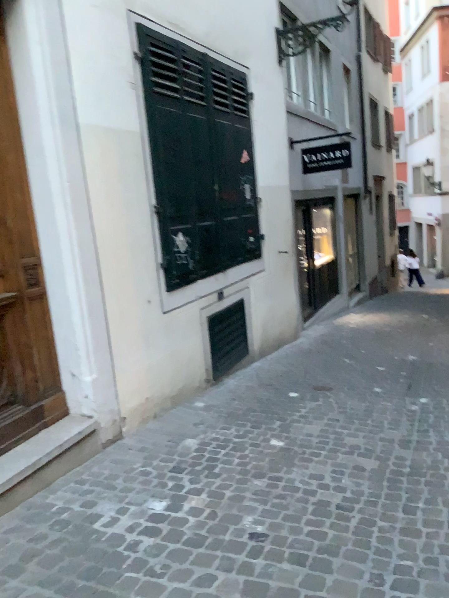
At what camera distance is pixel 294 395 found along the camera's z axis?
4.32 meters

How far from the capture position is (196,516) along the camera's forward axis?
242cm

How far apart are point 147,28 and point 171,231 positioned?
1.54m

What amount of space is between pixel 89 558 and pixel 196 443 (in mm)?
1223

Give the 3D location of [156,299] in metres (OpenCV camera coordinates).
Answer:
(-0.52, 0.05, 3.92)

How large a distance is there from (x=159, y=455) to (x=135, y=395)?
2.04ft

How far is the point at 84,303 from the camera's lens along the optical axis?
3.16 m

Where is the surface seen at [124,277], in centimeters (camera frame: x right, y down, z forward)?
(-70, -10, 352)

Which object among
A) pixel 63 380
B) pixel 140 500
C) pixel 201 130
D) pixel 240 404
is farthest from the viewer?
pixel 201 130

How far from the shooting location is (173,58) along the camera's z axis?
410 cm

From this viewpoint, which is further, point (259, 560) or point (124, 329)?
point (124, 329)

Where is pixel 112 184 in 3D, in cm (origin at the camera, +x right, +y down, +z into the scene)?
(-76, -73, 339)

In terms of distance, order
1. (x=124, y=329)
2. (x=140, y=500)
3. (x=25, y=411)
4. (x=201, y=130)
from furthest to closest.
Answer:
(x=201, y=130) → (x=124, y=329) → (x=25, y=411) → (x=140, y=500)

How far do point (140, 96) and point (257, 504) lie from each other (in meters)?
2.88

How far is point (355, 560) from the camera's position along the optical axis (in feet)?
6.72

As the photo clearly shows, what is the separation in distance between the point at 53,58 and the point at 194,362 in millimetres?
2601

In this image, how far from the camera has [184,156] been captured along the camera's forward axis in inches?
169

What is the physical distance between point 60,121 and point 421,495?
2891 mm

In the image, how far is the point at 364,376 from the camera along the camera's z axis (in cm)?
480

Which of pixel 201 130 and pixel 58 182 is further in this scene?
pixel 201 130

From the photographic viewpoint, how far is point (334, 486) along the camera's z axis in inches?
106

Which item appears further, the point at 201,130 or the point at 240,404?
the point at 201,130

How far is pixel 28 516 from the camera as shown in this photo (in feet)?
8.18
